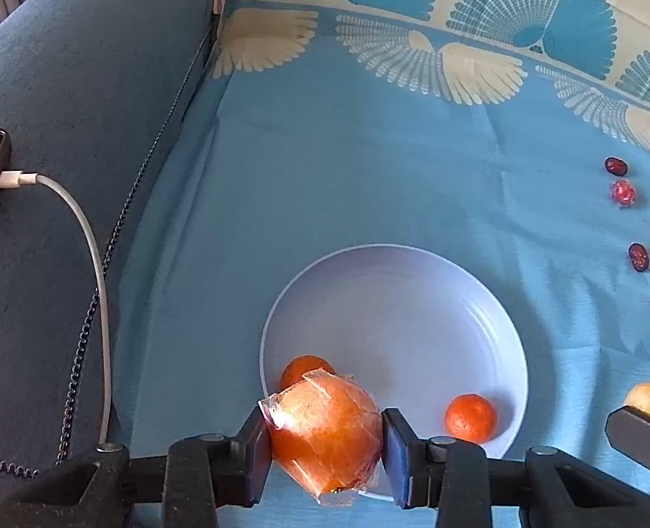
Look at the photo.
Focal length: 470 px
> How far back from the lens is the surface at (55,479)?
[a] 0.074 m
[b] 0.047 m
[a] 0.074 m
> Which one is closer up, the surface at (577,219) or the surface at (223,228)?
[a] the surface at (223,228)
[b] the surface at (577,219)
[a] the surface at (223,228)
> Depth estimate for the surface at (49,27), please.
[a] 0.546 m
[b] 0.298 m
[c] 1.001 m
[b] 0.298 m
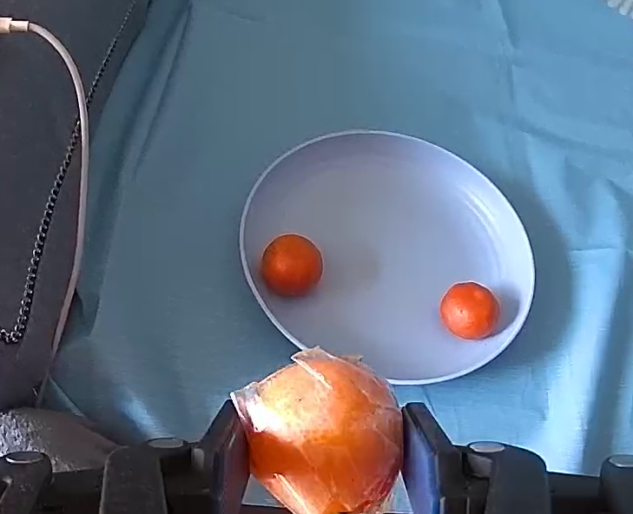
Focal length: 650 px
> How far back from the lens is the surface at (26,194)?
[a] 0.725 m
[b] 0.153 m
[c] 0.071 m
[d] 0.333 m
[d] 0.333 m
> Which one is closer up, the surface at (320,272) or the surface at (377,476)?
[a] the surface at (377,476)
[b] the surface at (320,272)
[a] the surface at (377,476)
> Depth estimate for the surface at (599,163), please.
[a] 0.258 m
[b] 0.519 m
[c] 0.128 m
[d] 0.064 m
[b] 0.519 m
